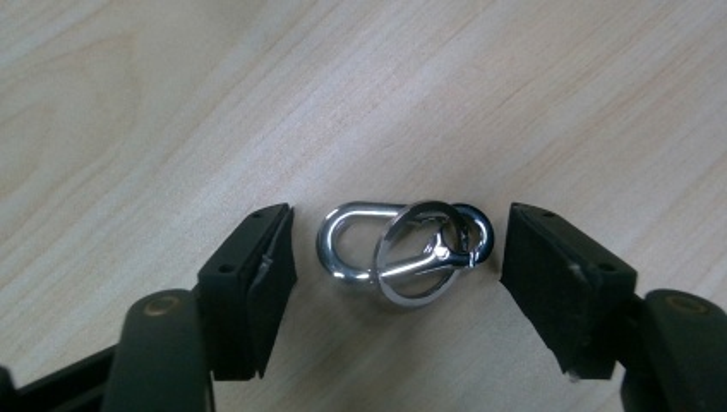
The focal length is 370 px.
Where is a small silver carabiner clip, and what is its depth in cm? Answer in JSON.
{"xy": [439, 258], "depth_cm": 10.2}
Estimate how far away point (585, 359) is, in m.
0.069
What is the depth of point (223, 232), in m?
0.107
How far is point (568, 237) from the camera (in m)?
0.075
